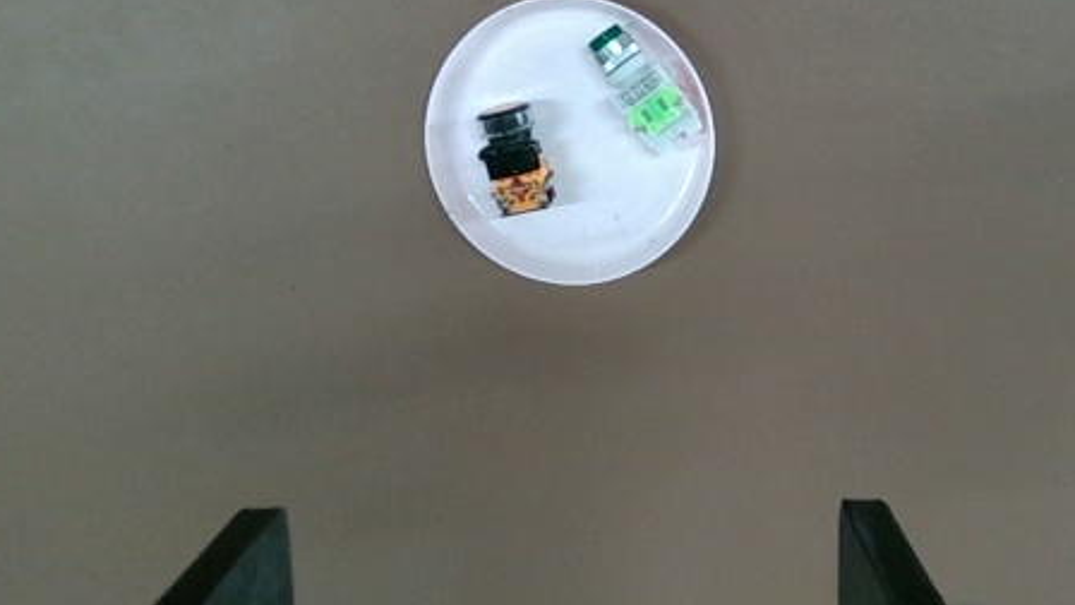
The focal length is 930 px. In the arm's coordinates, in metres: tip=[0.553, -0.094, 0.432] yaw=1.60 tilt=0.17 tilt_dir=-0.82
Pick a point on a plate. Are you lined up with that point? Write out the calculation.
Plate: at (629, 200)
Going straight down, the gripper lands at: (701, 137)
Error right in the image ≈ -0.046 m
Error up in the image ≈ -0.043 m
Image right, in the arm's axes = (cos(yaw), sin(yaw)) = (cos(1.60), sin(1.60)) = (-0.029, 1.000)
Image up, in the arm's axes = (-sin(yaw), cos(yaw)) = (-1.000, -0.029)
Move = error right × image right + error up × image up = -0.046 × (-0.029, 1.000) + (-0.043) × (-1.000, -0.029) = (0.044, -0.045) m
Target = tip + move = (0.553, -0.094) + (0.044, -0.045) = (0.597, -0.139) m
Distance to move = √(0.044² + (-0.045)²) = 0.063 m
Lined up (within 0.02 m)? 0.063 ≥ 0.02, so no
